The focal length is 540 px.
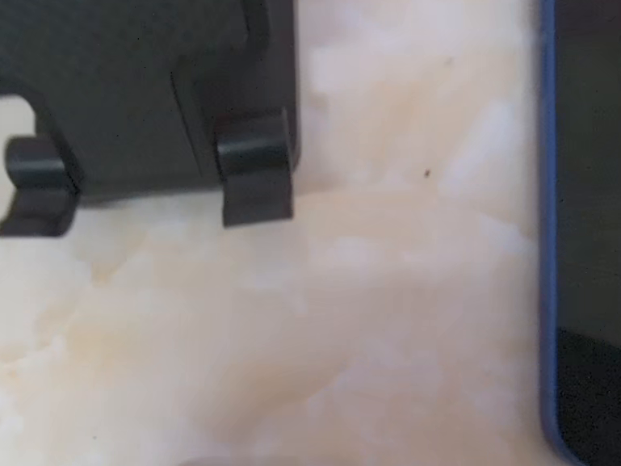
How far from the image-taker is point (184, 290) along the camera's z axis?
0.14m

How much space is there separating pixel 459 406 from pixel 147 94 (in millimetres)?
94

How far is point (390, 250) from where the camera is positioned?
0.450 feet

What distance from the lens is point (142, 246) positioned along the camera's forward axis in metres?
0.14

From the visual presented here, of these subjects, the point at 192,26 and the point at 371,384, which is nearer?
the point at 192,26

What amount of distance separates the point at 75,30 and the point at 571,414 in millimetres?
121

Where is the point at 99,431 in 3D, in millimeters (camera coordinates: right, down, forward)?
(-56, 49, 131)

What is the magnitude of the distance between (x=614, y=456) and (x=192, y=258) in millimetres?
105

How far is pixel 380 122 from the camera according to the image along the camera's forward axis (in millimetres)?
145

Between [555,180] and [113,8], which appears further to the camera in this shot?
[555,180]

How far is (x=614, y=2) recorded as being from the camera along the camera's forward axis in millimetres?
137

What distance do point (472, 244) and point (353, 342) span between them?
3.6 cm

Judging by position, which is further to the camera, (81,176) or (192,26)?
(81,176)

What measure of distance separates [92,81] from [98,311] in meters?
0.06

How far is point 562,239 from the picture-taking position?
0.416 ft

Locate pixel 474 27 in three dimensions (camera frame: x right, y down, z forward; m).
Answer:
(0.039, -0.045, 0.149)

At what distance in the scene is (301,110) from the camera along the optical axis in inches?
5.81

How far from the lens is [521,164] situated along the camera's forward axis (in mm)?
140

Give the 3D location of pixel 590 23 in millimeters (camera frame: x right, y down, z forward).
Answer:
(60, -41, 136)

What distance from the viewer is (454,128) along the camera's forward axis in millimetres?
143

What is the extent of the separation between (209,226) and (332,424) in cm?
5.7
